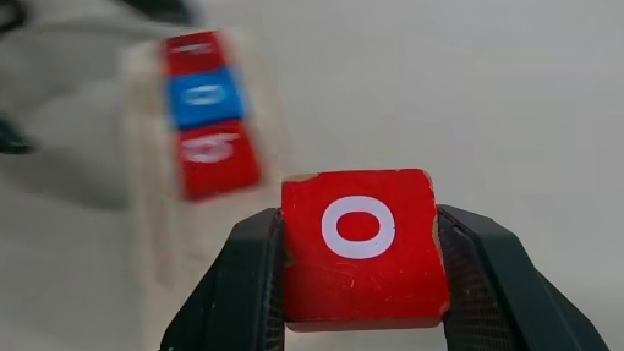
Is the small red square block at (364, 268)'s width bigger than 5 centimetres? No.
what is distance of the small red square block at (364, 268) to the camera 8.8 centimetres.
